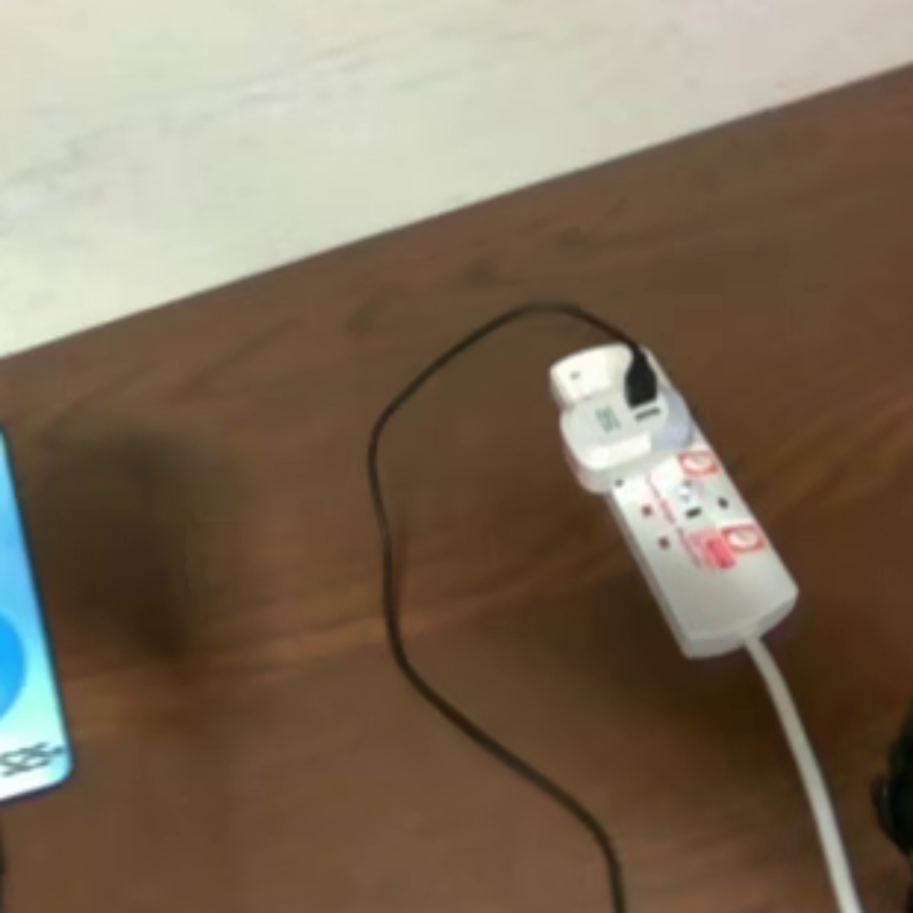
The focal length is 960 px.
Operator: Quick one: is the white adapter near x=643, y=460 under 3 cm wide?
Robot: Nope
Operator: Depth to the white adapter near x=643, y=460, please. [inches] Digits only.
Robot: 20.9
